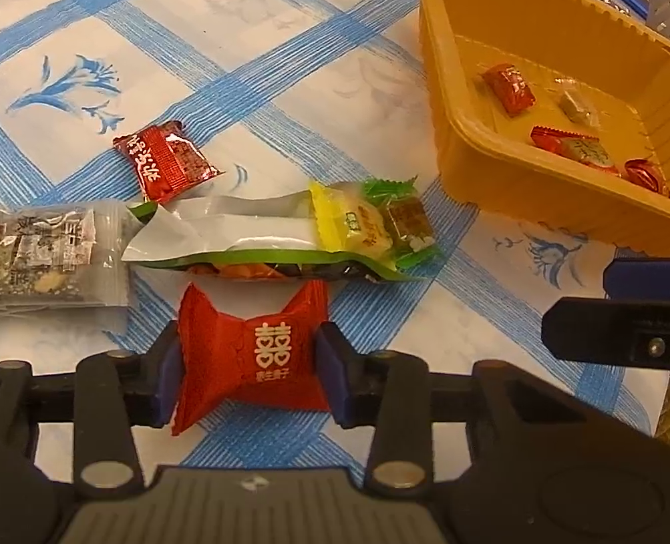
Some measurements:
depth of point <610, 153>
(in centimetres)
approximately 31.6 cm
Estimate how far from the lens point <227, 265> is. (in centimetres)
approximately 16.8 cm
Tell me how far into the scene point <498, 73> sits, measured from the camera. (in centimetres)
approximately 28.8 cm
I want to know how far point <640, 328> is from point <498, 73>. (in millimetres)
approximately 217 mm
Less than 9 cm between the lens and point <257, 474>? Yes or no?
yes
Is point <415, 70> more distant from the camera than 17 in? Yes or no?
no
